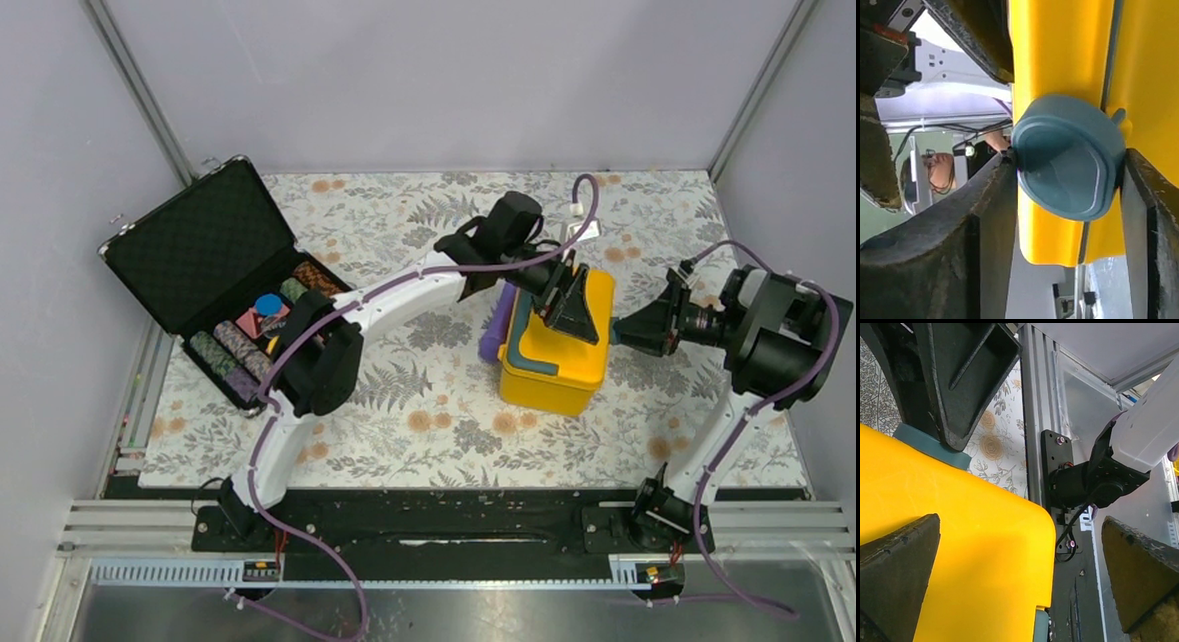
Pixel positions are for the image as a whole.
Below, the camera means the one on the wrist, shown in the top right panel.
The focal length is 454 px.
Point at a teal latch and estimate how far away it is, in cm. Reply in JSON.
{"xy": [1068, 149], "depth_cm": 13.6}
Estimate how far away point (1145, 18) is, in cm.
13.3
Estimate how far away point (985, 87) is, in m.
0.665
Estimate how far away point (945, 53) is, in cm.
60.7
